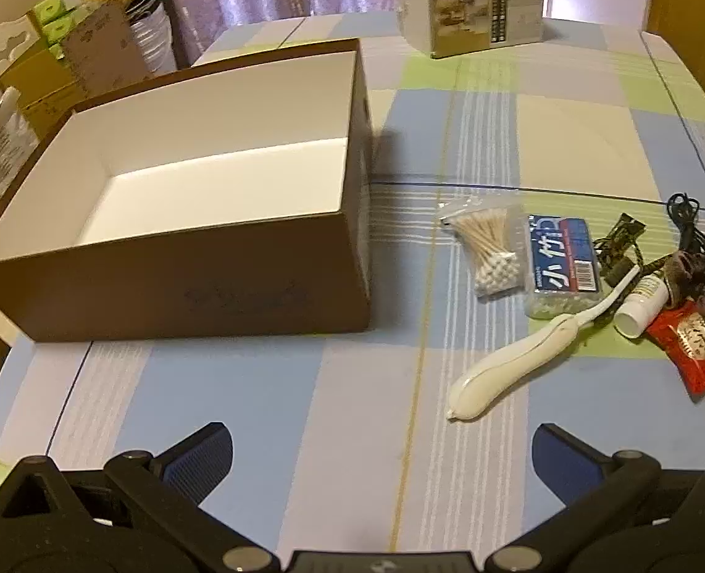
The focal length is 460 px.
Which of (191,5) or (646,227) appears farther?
(191,5)

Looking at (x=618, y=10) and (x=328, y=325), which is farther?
(x=618, y=10)

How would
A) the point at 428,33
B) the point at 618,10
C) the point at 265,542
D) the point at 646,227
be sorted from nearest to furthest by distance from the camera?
the point at 265,542, the point at 646,227, the point at 428,33, the point at 618,10

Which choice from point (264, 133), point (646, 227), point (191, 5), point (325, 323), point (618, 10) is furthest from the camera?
point (191, 5)

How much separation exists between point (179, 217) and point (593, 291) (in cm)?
39.2

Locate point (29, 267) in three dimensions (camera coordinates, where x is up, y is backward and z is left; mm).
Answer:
(18, -288, 246)

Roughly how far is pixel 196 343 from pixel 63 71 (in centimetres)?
108.2

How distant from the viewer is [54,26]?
1.09 metres

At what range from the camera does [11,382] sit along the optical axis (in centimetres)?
36.0

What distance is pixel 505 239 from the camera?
34.6cm

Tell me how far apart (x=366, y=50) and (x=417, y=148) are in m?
0.26

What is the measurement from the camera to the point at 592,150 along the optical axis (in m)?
0.43

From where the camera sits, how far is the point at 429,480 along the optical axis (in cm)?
26.6

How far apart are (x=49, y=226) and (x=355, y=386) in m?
0.37

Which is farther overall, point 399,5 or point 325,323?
point 399,5

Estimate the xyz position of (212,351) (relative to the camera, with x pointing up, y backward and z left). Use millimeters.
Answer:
(-50, -348, 111)

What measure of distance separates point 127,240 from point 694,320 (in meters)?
0.39

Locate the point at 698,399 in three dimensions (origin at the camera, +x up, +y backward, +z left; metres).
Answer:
(-0.079, -0.258, -0.251)

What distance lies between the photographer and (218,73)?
1.377ft

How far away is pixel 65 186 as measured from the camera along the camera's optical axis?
17.44 inches

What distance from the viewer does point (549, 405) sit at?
281 millimetres

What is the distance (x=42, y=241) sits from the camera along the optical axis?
0.41 meters

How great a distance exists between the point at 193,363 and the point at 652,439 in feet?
1.13
